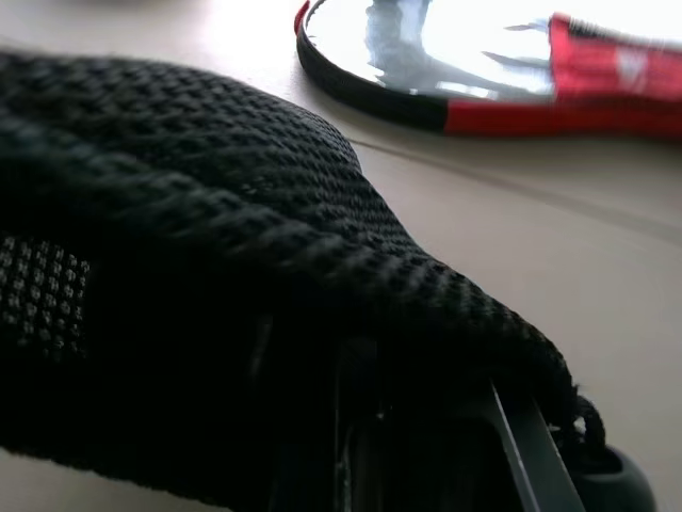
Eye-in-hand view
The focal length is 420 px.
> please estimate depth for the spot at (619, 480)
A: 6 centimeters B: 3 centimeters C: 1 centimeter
A
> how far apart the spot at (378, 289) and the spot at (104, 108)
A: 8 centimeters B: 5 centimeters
B
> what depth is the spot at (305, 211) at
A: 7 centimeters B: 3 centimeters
A
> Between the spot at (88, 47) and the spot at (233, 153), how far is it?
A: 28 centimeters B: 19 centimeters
A
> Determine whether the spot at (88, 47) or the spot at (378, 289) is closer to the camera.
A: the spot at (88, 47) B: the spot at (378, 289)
B
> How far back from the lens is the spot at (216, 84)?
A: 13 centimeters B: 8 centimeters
B
